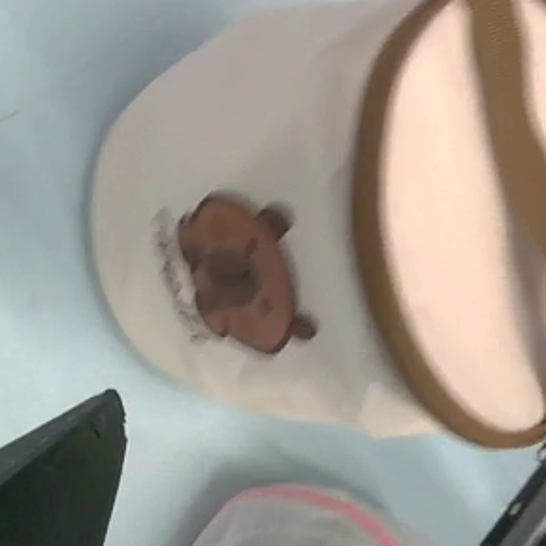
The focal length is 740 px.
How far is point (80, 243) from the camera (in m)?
0.321
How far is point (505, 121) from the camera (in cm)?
23.8
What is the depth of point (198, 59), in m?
0.296
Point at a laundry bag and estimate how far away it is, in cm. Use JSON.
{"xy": [354, 208], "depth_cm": 21.2}
